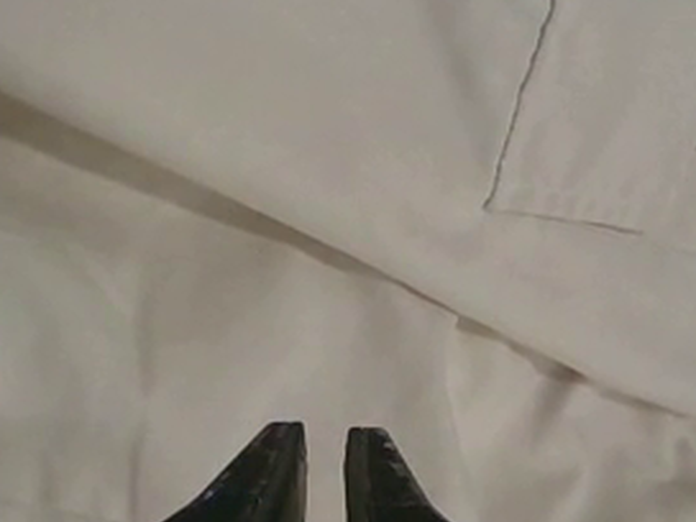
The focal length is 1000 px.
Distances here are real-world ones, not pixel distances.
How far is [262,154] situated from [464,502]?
0.116 m

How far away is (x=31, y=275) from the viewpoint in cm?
20.7

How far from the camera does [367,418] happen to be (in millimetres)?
254

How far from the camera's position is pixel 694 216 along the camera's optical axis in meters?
0.303

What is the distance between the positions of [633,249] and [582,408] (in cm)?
5.3

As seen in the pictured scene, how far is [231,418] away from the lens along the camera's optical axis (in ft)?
0.768

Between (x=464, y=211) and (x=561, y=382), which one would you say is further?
(x=561, y=382)

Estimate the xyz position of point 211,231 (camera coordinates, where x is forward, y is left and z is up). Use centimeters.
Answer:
(23.4, 3.1, 0.6)

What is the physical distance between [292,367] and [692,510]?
6.58 inches

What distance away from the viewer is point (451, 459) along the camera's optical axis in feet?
0.890

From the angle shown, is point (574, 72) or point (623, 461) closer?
point (574, 72)

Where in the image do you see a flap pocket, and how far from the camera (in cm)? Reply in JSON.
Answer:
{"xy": [653, 134], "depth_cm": 28.1}

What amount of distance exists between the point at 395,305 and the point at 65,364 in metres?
0.085

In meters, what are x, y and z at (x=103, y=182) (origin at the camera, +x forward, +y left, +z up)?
(0.226, 0.054, 0.017)

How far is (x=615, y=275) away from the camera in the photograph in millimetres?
293

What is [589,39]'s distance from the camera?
26.1 cm

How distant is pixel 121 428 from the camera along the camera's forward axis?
0.722 ft

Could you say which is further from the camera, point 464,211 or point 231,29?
point 464,211
